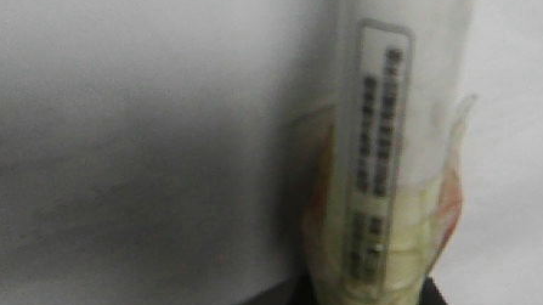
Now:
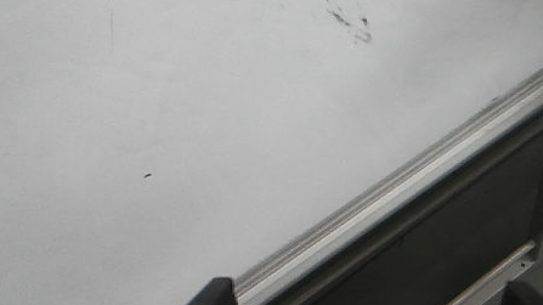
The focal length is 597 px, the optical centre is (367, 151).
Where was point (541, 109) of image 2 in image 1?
out of view
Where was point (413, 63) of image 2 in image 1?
out of view
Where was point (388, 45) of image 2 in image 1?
out of view
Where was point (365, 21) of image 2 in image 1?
out of view
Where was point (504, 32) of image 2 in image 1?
out of view
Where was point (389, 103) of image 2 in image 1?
out of view
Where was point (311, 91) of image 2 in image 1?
out of view
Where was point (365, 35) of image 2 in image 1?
out of view
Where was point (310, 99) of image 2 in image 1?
out of view
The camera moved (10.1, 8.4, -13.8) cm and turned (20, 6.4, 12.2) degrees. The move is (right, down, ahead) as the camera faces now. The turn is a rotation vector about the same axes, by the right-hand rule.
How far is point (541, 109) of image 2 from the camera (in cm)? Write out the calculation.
In image 1: out of view, so can't triangulate
Depth ≈ 34.3 cm
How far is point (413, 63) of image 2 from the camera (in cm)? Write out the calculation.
In image 1: out of view, so can't triangulate
Depth ≈ 30.4 cm
